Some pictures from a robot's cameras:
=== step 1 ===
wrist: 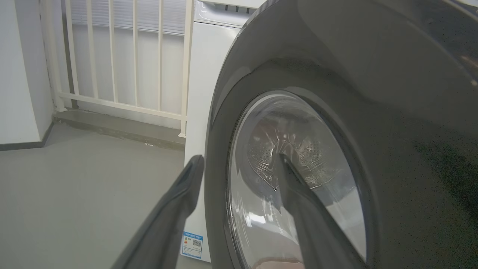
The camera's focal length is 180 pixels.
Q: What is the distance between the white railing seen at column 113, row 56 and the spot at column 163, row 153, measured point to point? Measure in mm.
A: 686 millimetres
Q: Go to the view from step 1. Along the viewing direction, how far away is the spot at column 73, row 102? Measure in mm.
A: 1219 millimetres
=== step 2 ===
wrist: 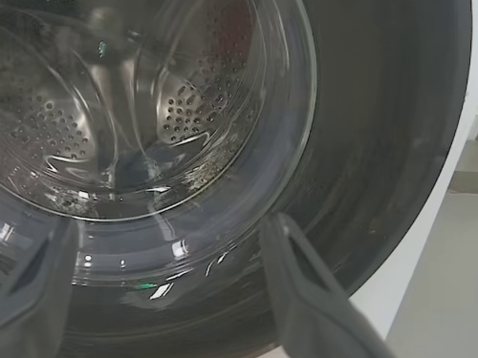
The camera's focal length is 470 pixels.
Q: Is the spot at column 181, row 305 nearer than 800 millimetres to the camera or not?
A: Yep
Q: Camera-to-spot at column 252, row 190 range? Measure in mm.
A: 407 millimetres
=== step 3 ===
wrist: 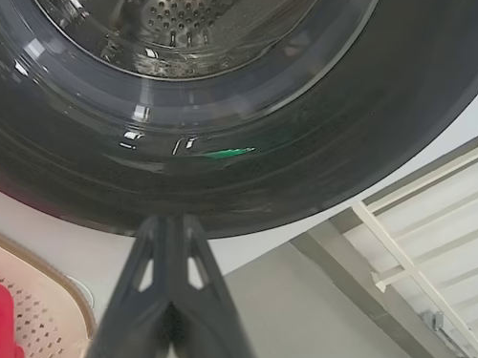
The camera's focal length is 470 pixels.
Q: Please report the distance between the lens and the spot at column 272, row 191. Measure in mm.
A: 422 millimetres
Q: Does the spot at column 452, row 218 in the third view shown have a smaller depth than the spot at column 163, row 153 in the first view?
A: Nope
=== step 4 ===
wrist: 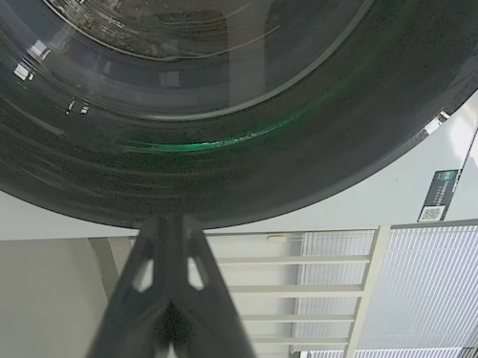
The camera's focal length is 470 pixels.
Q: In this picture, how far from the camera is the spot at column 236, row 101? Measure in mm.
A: 395 millimetres
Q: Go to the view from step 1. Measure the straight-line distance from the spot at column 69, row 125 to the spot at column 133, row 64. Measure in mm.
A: 602 millimetres
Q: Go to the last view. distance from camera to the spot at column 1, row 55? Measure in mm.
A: 342 millimetres
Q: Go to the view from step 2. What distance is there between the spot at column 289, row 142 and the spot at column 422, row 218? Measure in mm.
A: 135 millimetres
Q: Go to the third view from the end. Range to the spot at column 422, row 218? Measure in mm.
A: 422 millimetres
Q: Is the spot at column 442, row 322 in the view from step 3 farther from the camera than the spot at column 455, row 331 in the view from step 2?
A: Yep
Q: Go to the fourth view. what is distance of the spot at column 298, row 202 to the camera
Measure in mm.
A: 394 millimetres
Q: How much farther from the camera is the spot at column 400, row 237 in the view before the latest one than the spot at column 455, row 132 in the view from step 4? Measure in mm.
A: 1271 millimetres
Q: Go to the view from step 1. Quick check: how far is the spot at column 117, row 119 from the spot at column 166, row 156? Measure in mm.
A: 517 millimetres
